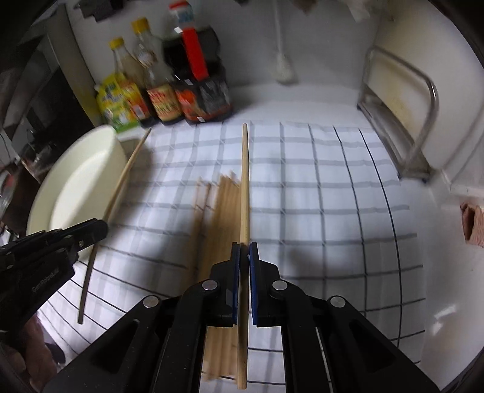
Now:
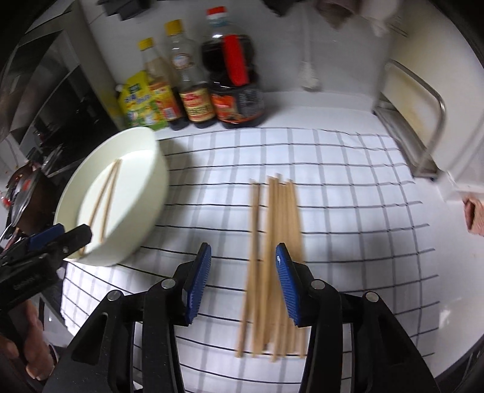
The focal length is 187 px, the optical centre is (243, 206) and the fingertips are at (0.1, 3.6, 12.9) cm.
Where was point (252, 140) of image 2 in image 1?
[211, 136]
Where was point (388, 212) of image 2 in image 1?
[363, 219]
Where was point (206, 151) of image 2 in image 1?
[166, 149]
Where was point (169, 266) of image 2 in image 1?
[116, 267]
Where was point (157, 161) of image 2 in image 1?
[109, 160]
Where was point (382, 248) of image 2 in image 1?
[352, 262]
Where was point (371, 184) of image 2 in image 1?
[345, 185]
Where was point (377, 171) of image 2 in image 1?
[353, 170]
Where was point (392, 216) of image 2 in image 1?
[368, 223]
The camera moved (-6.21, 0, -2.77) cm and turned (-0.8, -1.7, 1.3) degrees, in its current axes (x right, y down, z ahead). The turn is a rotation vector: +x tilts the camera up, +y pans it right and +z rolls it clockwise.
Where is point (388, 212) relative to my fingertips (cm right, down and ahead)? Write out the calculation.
Same point in image 1: (363, 219)
Lens distortion: too large to triangulate
Estimated depth: about 20.8 cm
Right of the camera: about 21.0 cm
Down from the camera: about 0.9 cm
Offset = (right, down, depth) - fingertips = (21.0, 0.9, 20.8) - (0.1, 3.6, 12.9) = (20.9, -2.7, 7.9) cm
Between the fingers? no
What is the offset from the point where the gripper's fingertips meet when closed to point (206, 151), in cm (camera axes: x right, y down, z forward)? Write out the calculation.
Same point in image 1: (166, 149)
Lens distortion: too large to triangulate
Estimated depth: about 32.9 cm
Right of the camera: about -6.7 cm
Down from the camera: about -10.1 cm
Offset = (right, down, depth) - fingertips = (-6.7, -10.1, 32.9) - (0.1, 3.6, 12.9) = (-6.8, -13.7, 20.0) cm
Between the fingers? no
